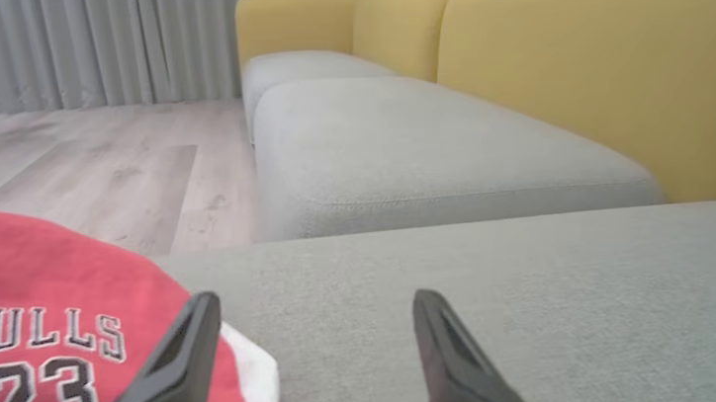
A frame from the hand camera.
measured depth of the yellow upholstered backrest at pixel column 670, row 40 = 80cm
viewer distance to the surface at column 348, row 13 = 272cm
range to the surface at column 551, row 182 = 69cm
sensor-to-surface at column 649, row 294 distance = 32cm
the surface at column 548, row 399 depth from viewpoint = 23cm
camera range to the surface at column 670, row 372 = 25cm
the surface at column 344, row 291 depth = 33cm
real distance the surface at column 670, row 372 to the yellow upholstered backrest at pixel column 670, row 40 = 71cm
